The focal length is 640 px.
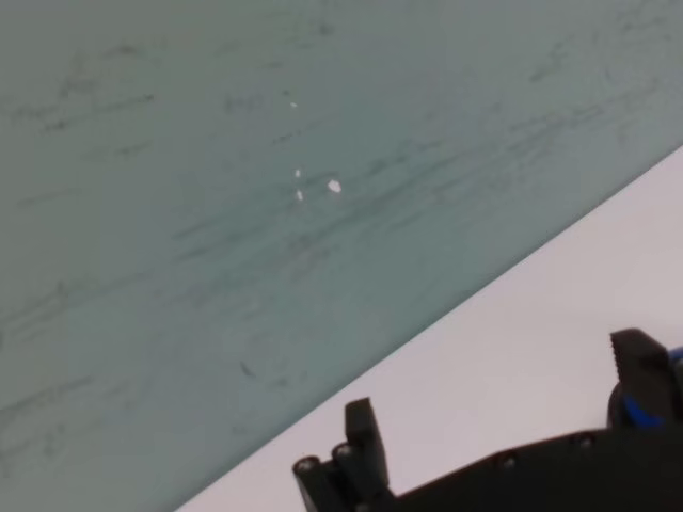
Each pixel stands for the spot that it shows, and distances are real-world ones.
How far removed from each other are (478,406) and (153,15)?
27.6 cm

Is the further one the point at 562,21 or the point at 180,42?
the point at 562,21

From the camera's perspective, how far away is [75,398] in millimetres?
339

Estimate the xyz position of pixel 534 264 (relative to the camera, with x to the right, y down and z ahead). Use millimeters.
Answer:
(144, -3, 500)

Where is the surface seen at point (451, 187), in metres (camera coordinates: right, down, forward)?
(0.076, -0.059, 0.472)

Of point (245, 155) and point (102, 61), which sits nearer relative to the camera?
point (102, 61)

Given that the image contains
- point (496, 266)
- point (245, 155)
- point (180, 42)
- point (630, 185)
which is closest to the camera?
point (180, 42)

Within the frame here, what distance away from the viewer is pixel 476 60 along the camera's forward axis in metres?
0.477

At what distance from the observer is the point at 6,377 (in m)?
0.321

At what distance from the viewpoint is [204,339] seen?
37.5 cm

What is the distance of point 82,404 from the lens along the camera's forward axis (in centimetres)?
34.1

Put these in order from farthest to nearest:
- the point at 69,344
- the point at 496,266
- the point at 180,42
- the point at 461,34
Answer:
the point at 496,266, the point at 461,34, the point at 180,42, the point at 69,344

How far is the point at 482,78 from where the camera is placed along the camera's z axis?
0.482m

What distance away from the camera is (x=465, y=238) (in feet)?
1.585

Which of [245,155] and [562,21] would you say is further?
[562,21]

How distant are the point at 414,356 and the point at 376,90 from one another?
0.181 m

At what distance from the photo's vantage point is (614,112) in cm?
56.9

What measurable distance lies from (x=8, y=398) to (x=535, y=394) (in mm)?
270

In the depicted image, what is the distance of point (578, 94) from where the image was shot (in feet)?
1.777

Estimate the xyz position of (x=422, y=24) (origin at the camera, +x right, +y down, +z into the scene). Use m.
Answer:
(0.050, -0.169, 0.447)

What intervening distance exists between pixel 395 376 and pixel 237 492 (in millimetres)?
121

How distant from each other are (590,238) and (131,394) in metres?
0.355

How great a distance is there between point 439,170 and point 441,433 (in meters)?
0.201
